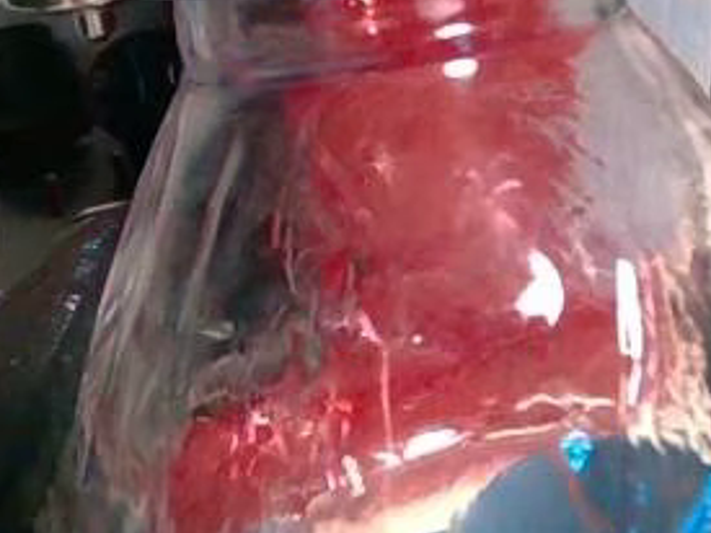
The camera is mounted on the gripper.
The depth of the point at (443,32) is 6.2 cm.
Of the point at (55,9) and the point at (55,174), the shallower in depth is the point at (55,9).
The point at (55,174) and the point at (443,32) sit about 30.4 cm from each other.
As the crow flies, the point at (91,340) to the point at (55,9) is 18.4 cm.
Measured from the camera, the closer of the point at (50,125) and the point at (91,340) is the point at (91,340).
